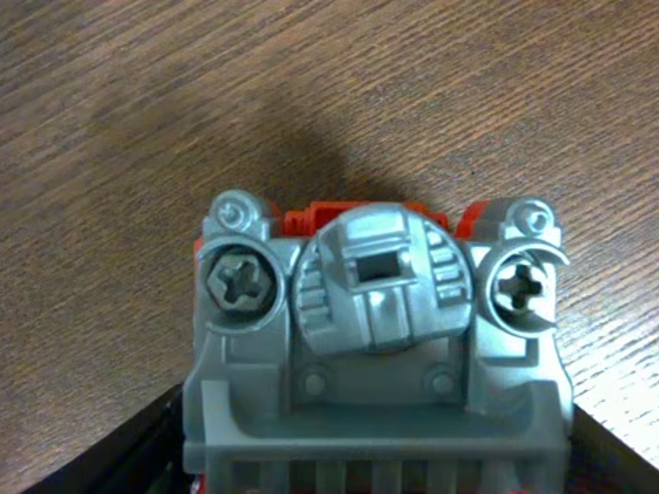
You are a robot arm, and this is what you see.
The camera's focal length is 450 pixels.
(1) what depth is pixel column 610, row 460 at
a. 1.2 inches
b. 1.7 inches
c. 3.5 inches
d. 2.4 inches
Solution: d
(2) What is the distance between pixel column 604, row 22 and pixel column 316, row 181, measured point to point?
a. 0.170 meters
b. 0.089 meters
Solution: b
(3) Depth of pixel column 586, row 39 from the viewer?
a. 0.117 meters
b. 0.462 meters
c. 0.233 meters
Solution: a
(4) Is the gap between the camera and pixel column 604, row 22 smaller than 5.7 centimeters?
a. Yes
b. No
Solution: b
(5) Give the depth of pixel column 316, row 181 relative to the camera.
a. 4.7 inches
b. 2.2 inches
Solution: a
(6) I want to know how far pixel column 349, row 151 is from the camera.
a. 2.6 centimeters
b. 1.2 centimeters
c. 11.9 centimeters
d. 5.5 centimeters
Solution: c
